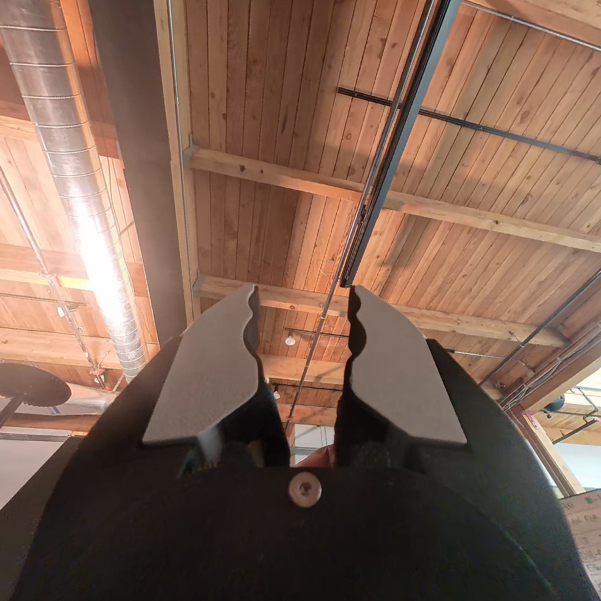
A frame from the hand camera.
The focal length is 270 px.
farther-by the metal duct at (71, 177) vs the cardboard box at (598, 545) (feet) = 2.6
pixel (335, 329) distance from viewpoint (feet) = 11.6
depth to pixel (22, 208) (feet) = 8.1
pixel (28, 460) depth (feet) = 12.9
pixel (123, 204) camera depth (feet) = 8.1
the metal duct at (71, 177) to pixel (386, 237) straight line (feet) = 8.1
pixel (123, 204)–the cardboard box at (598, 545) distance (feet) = 11.2
